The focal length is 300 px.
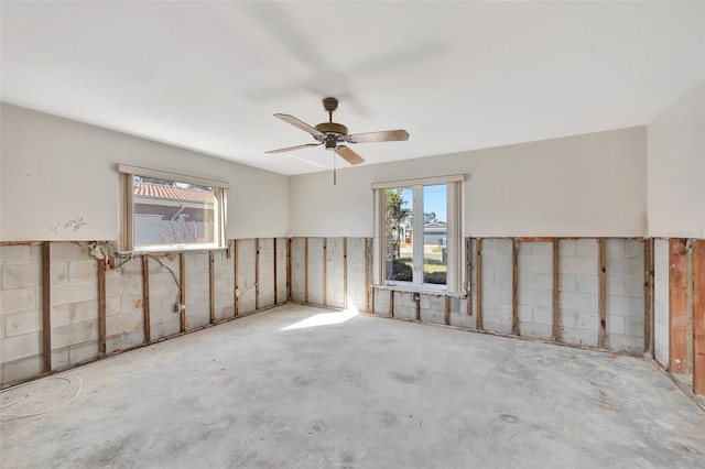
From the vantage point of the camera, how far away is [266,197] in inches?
221

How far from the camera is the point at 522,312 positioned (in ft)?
13.3

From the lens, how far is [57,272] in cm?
308

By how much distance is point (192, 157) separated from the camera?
14.2 ft

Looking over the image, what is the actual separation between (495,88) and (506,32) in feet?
2.42

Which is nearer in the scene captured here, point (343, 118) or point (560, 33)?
point (560, 33)

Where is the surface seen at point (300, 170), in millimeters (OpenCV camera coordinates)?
(-977, -1203, 5578)

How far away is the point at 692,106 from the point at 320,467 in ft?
13.0

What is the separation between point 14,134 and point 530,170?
562 centimetres

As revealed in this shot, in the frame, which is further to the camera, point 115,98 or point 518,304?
point 518,304

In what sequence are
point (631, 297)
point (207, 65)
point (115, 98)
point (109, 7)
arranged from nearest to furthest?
point (109, 7) → point (207, 65) → point (115, 98) → point (631, 297)

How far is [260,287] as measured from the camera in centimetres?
554

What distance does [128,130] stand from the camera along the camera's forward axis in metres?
3.44

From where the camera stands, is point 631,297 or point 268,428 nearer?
point 268,428

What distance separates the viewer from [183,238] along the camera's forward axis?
4.37 m

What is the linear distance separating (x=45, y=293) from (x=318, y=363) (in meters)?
2.83

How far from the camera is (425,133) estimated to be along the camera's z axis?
11.8ft

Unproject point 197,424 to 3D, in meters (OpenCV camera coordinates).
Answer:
(-1.14, 1.40, 2.20)

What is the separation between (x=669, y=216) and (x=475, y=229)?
194 centimetres

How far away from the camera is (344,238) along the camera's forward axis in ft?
18.1

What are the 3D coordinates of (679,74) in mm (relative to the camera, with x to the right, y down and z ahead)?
(2471, -1212, 2260)

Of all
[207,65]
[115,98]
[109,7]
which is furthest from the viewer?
[115,98]

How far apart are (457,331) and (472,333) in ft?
0.63
